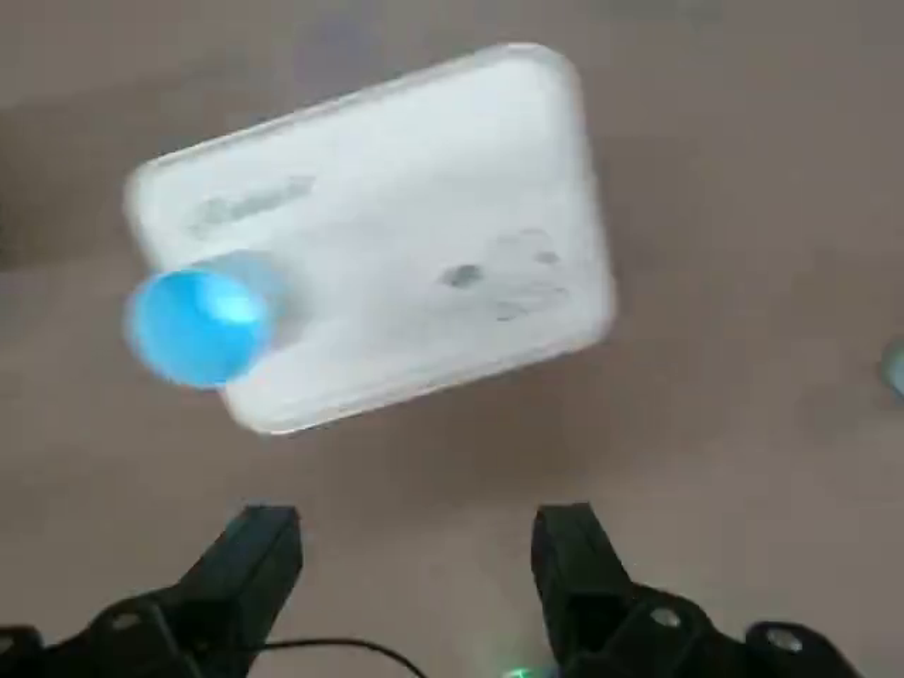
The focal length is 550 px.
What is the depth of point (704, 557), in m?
0.539
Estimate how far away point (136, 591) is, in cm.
50.2
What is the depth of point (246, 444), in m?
0.452
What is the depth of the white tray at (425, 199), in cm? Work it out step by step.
Real size ≈ 22.5 cm
Edge pixels: (336, 99), (433, 392)
Size in pixels = √((433 − 336)² + (392 − 99)²) = 309 px
Depth = focal length × real size / size in pixels = 550 × 22.5 / 309 = 40.0 cm
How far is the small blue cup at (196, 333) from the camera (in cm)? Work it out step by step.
Real size ≈ 7.4 cm
Edge pixels: (186, 385), (209, 271)
Size in pixels = √((209 − 186)² + (385 − 271)²) = 116 px
Depth = focal length × real size / size in pixels = 550 × 7.4 / 116 = 35.1 cm
